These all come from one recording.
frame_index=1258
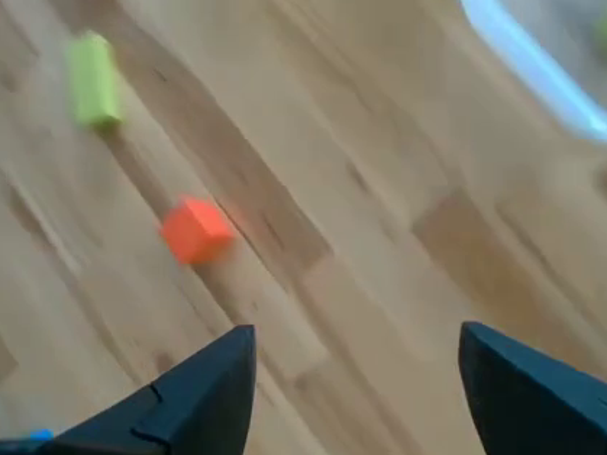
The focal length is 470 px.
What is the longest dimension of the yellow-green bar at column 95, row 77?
About 2.7 in.
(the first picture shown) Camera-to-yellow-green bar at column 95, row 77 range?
About 13.2 in.
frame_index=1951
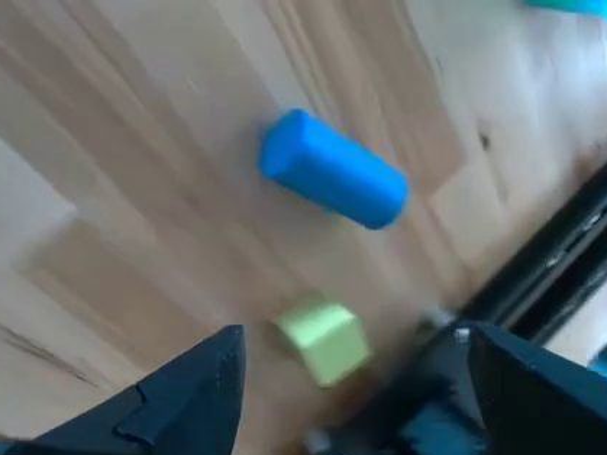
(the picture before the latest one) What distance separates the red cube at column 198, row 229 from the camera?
About 11.6 in.
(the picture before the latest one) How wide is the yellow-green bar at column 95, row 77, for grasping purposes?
About 1.4 in.
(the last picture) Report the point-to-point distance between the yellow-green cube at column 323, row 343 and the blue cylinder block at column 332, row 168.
About 3.3 in.
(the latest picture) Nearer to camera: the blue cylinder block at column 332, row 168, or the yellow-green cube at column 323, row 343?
The blue cylinder block.
